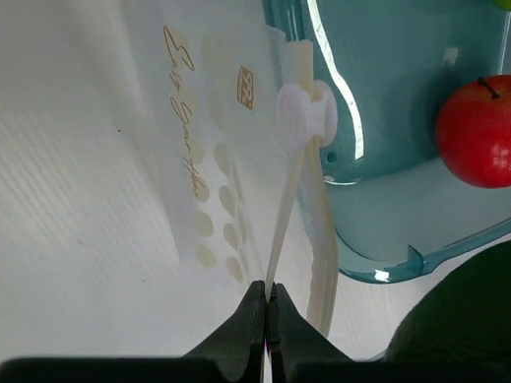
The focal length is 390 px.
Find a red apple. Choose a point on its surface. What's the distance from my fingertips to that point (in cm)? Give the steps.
Where the fingertips would meet: at (270, 289), depth ≈ 14.9 cm
Red apple: at (500, 125), depth ≈ 24.6 cm
Ahead = object depth - fingertip depth = 24.6 - 14.9 = 9.7 cm
Right of the fingertips ≈ 14.8 cm
Down from the fingertips ≈ -9.3 cm
Distance = √(ahead² + right² + down²) = √(9.7² + 14.8² + (-9.3)²) = 20.0 cm
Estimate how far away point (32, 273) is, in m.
0.245
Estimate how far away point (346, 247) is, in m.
0.224
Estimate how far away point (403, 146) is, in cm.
30.7
